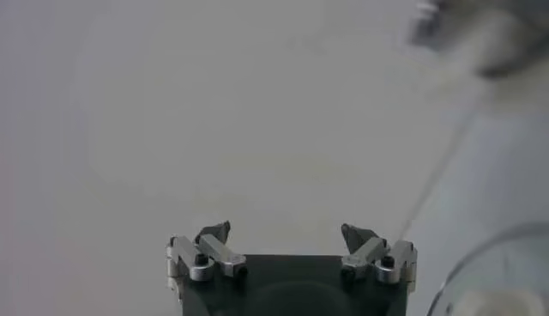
Taking depth into account, the surface at (273,146) and the surface at (521,291) are 0.47 m apart.
The estimated depth of the surface at (14,72) from the camera is 0.65 m.
From the lens, the surface at (432,105) is about 0.57 m away.
Between the surface at (521,291) and the surface at (225,82), the greater distance from the camera belongs to the surface at (225,82).
Looking through the camera, the surface at (273,146) is about 0.64 m away.
Of the surface at (32,165) and the surface at (474,281), the one sitting further away is the surface at (32,165).
Measured in 3D, the distance from the surface at (225,82) to the surface at (32,165) is 0.50 m.
The distance of the surface at (432,105) from the surface at (474,281) is about 0.35 m.
